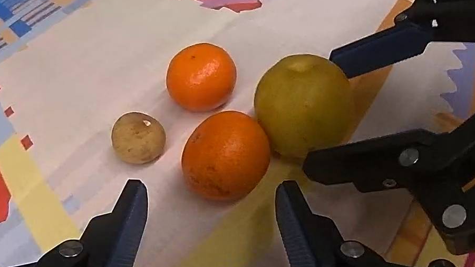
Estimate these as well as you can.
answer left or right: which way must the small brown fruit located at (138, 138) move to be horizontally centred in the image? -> right
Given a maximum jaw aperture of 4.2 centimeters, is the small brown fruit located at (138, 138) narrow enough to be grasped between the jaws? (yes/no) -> Yes
